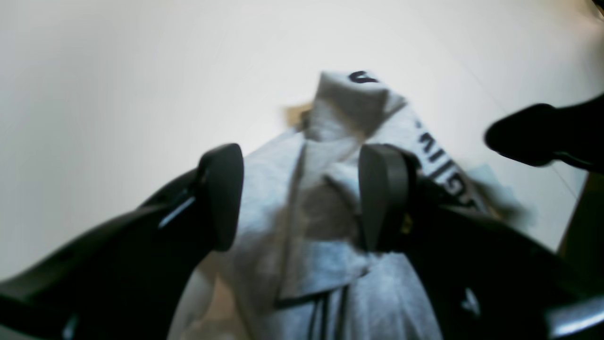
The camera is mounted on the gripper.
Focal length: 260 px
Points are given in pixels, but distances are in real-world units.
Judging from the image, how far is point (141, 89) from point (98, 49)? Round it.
approximately 4 centimeters

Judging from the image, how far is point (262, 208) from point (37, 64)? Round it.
approximately 19 centimeters

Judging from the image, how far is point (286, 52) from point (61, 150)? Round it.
approximately 19 centimeters

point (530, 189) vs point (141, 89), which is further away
point (530, 189)

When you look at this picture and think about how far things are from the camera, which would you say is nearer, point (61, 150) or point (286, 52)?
point (61, 150)

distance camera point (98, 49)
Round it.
approximately 19 centimeters

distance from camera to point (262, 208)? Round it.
approximately 17 centimeters

